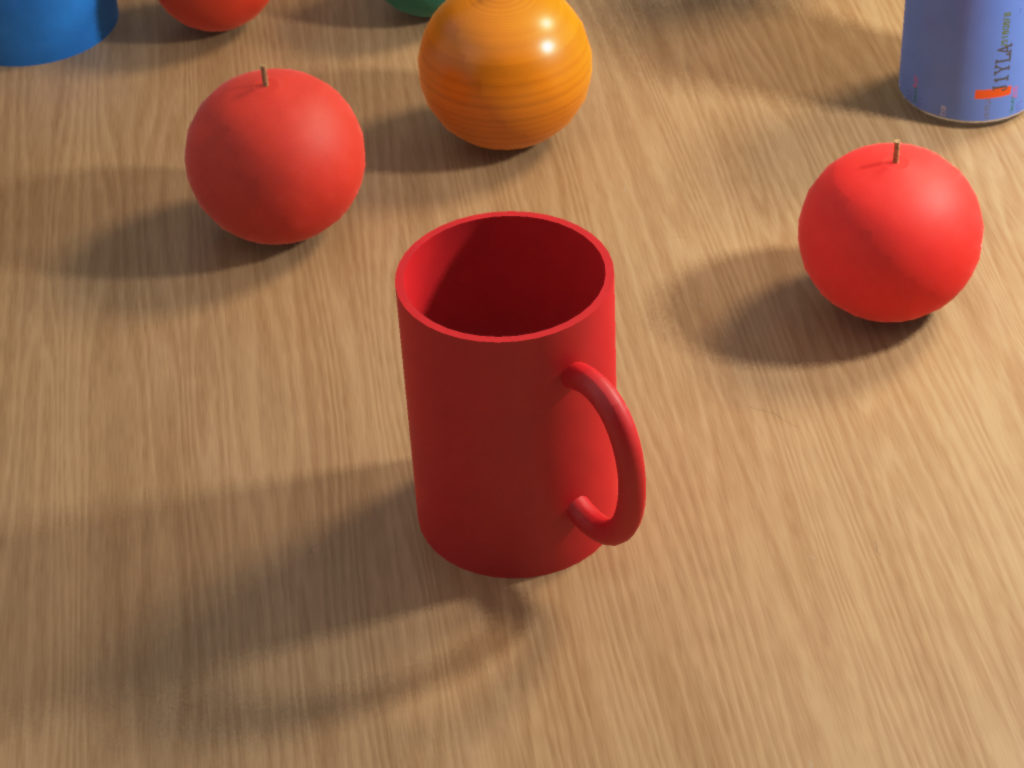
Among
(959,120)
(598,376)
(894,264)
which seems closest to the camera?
(598,376)

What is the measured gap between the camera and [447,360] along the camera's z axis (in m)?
0.755

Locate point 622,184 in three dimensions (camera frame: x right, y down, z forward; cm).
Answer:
(5.1, -9.2, 101.1)

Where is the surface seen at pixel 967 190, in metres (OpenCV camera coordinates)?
(0.186, -0.079, 0.893)

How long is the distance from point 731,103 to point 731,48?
0.051 m

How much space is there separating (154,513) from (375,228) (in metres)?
0.201

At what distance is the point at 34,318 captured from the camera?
95.1cm

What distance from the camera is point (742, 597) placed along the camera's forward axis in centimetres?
80.1

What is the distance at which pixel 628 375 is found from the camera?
0.903 metres

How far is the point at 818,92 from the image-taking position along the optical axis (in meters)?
1.064

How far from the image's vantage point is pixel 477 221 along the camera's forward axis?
2.626ft

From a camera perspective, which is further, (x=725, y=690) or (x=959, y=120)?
(x=959, y=120)

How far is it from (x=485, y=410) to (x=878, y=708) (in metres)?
0.171

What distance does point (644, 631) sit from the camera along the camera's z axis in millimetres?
790

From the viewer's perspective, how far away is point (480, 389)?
0.758 m

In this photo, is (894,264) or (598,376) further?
(894,264)

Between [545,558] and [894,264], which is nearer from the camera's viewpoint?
[545,558]

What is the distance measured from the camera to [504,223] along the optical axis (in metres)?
0.803

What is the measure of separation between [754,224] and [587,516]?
0.237 meters

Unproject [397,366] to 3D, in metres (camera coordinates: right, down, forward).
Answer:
(-0.048, -0.007, 0.915)

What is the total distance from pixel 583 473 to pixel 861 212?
17.5cm

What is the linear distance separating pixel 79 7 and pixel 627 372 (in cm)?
38.6

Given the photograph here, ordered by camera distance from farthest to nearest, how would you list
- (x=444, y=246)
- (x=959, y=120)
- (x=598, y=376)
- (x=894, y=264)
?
(x=959, y=120)
(x=894, y=264)
(x=444, y=246)
(x=598, y=376)
